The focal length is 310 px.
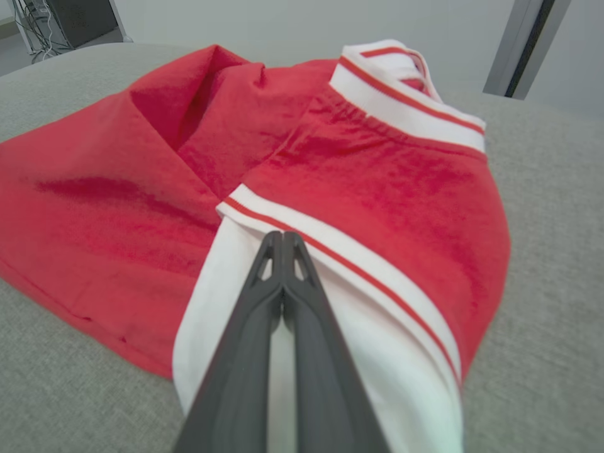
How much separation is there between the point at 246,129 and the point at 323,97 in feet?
0.120

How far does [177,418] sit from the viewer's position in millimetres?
97

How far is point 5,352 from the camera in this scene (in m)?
0.113

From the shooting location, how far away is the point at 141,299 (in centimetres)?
11.8

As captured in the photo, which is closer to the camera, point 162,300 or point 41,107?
point 162,300

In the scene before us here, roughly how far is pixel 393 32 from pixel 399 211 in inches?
20.59

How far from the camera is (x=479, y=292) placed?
0.382 feet

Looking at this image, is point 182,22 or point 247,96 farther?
point 182,22

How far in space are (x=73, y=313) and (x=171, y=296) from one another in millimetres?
43

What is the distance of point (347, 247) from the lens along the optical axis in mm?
110

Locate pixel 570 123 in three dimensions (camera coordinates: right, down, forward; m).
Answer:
(0.199, -0.076, 0.232)

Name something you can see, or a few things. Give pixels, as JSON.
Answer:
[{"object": "white cloth", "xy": [395, 371]}]

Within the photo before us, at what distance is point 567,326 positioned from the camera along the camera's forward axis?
0.115 meters

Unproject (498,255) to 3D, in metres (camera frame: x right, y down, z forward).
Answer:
(0.074, 0.011, 0.120)

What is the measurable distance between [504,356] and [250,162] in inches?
4.78

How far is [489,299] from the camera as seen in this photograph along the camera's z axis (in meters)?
0.116

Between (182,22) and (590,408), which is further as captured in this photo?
(182,22)

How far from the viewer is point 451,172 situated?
0.426ft
